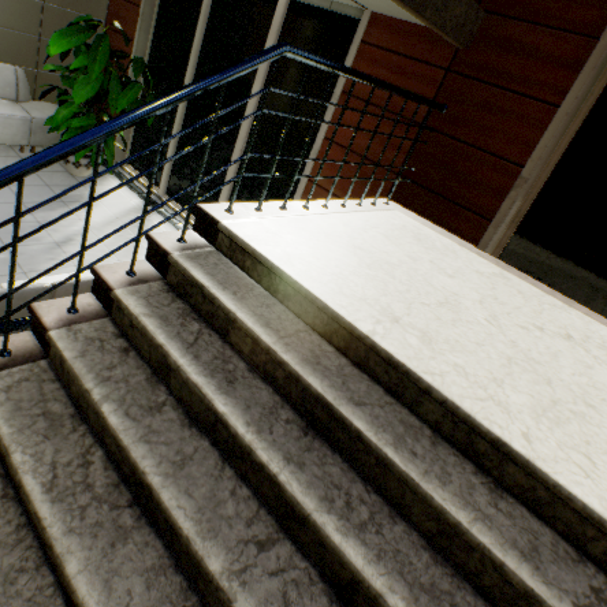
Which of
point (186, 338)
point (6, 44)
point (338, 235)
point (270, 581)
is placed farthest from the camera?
point (6, 44)

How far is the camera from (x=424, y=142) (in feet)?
13.0

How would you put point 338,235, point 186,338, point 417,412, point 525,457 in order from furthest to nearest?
point 338,235
point 186,338
point 417,412
point 525,457

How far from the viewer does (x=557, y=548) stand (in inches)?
64.1

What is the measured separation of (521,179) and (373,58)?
1850 mm

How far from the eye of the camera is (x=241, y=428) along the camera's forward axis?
175 cm

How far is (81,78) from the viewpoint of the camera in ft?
18.2

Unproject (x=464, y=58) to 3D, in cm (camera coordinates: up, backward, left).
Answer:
(214, -365, -139)

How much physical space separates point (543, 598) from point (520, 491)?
36cm

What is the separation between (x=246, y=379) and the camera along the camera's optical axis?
1.99 m

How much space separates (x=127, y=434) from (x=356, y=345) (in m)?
1.03

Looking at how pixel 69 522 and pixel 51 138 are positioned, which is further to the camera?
pixel 51 138

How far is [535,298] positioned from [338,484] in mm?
2326

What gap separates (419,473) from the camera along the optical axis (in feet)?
5.46

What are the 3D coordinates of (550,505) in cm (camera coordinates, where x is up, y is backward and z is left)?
(-69, -169, -86)

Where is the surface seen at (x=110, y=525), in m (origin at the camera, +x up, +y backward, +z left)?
(-0.78, -1.63, 0.70)

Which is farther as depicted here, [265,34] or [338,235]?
[265,34]

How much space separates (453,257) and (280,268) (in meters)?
1.78

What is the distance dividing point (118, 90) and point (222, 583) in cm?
574

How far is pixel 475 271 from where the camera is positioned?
334 centimetres

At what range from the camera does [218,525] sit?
1.60 m

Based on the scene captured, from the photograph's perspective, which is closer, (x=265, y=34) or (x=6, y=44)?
(x=265, y=34)

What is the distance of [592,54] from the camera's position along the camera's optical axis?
3130mm
